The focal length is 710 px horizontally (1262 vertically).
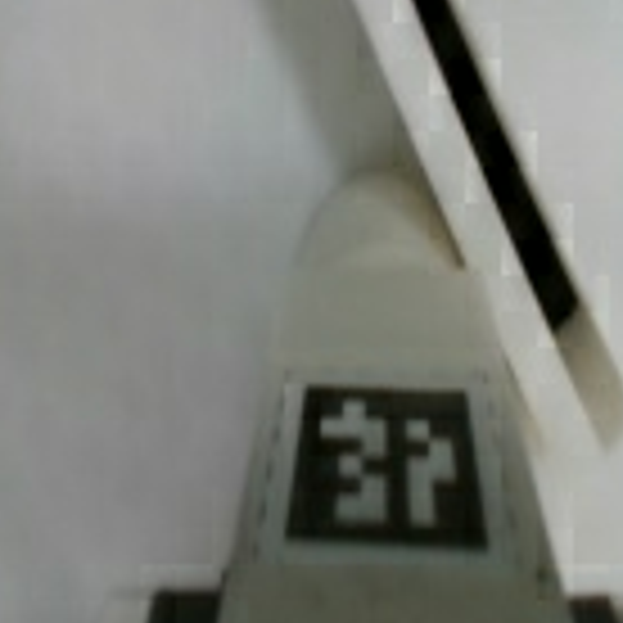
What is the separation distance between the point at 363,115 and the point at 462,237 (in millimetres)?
29

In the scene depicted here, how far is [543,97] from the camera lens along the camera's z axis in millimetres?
103

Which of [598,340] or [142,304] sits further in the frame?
[142,304]

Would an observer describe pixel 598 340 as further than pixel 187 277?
No

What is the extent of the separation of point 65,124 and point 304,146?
44mm

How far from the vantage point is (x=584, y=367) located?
0.11 metres

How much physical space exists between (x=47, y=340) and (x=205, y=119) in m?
0.04

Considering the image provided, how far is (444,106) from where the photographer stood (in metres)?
0.10

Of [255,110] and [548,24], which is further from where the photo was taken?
[255,110]

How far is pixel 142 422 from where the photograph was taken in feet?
0.47

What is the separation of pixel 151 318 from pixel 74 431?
21 mm

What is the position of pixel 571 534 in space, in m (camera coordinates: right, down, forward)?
(0.042, 0.020, 0.116)

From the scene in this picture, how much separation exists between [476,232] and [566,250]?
1.4 cm

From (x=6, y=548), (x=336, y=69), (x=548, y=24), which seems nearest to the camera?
(x=548, y=24)

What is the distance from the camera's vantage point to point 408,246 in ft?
0.34

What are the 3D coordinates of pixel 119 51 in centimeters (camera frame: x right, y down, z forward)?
(-3.5, -2.6, 12.9)

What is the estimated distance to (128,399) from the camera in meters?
0.14

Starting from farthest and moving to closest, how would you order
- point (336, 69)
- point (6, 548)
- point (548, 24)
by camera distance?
1. point (6, 548)
2. point (336, 69)
3. point (548, 24)

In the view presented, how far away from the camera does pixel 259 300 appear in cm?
13.7

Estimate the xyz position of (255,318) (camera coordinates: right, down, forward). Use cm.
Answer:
(-1.1, 0.1, 13.7)

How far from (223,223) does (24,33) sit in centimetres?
4.0

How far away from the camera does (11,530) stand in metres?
0.15

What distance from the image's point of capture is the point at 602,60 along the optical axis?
102 mm
